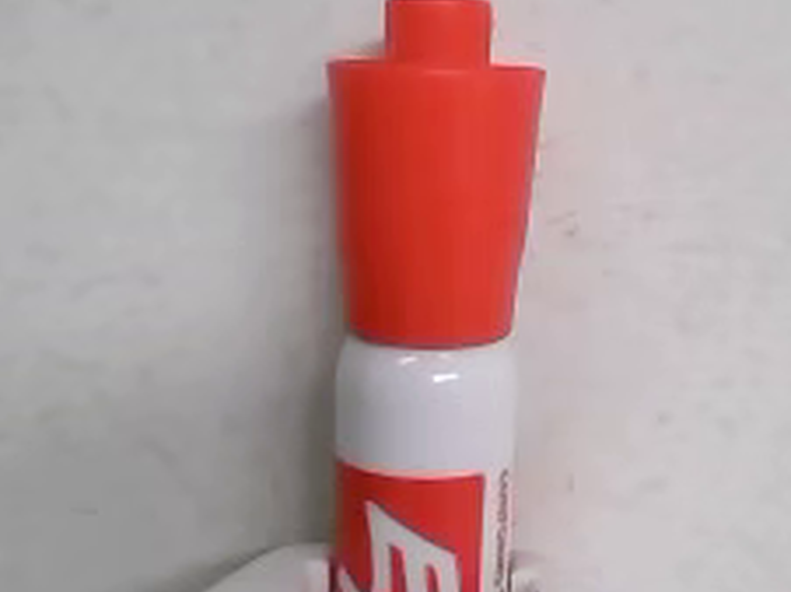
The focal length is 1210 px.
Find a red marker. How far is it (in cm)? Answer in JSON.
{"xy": [428, 124], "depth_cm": 11.8}
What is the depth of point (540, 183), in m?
0.142
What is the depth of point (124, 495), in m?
0.151
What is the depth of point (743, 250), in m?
0.143
